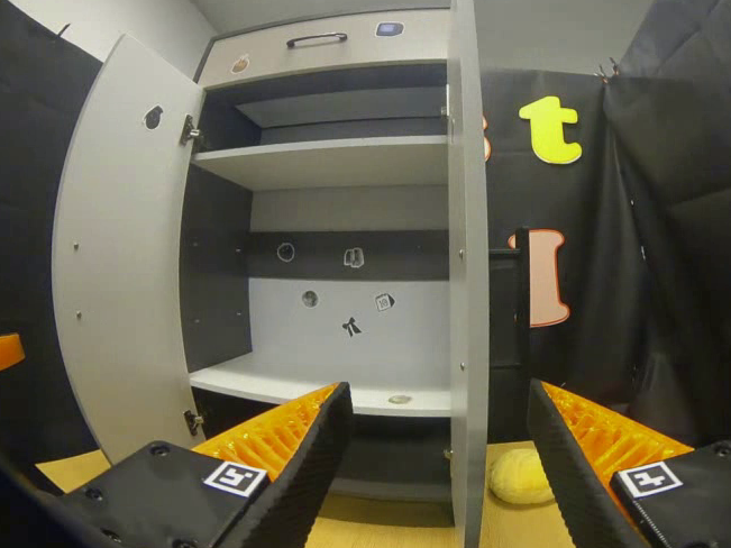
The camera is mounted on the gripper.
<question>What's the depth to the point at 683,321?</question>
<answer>Approx. 24 inches.</answer>
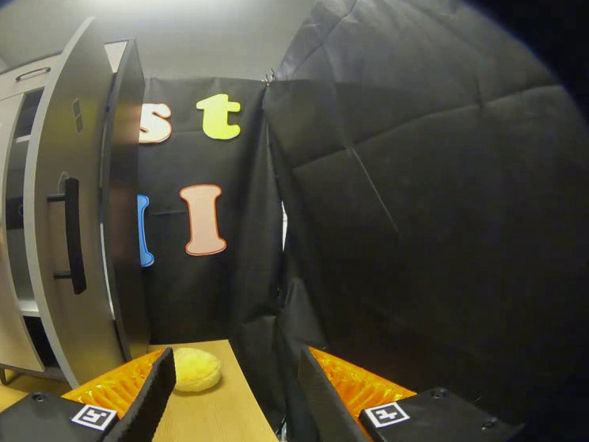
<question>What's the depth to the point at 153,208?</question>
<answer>Approx. 34 inches.</answer>
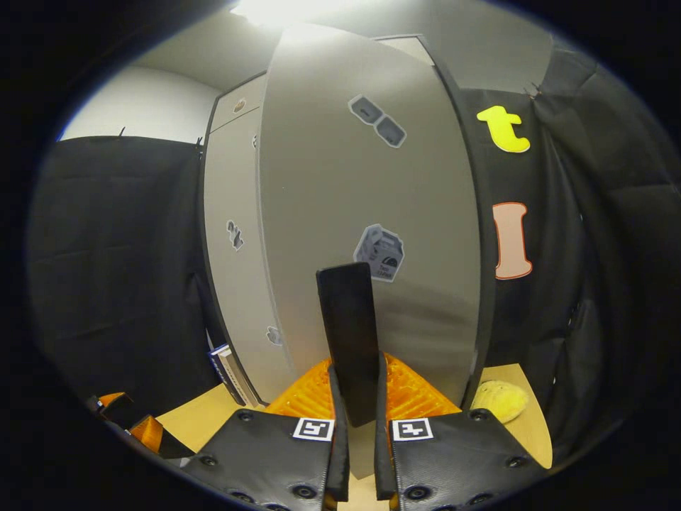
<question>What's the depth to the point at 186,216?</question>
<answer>Approx. 45 inches.</answer>
